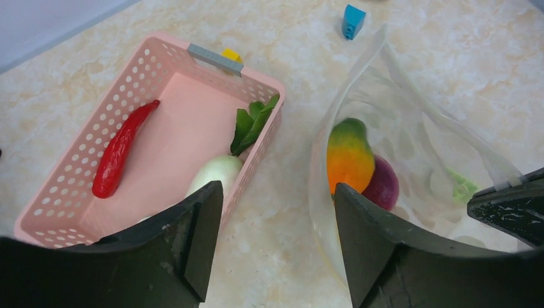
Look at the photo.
Which of the red chili at x=106, y=181 or the orange-green mango does not have the other one to its right, from the camera's view? the orange-green mango
From the camera's view, which of the two is not the rightmost: the orange-green mango or the green leaf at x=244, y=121? the green leaf
Is the x-value of the green leaf larger than that of the red chili at x=106, y=181 in the image? yes
Suppose you tipped the photo onto its side so its top edge faced right. Which of the red chili at x=106, y=181 or the green leaf would sit nearer the left edge? the red chili
